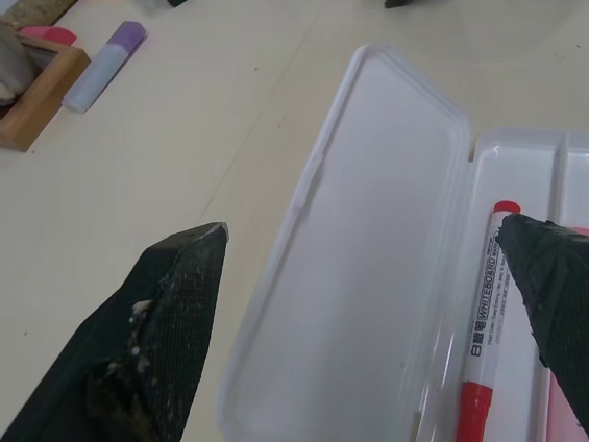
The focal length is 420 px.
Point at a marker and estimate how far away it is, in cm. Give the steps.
Position in the image: (483, 348)
Edge pixels: (473, 322), (500, 327)
Size in the image = sqrt((500 - 473)**2 + (327 - 322)**2) = 27 px
True size ~ 1.3 cm
Depth = focal length * true size / size in the image = 420 * 1.3 / 27 = 20.2 cm
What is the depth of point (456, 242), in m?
0.23
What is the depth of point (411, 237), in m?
0.21
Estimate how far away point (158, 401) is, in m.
0.06
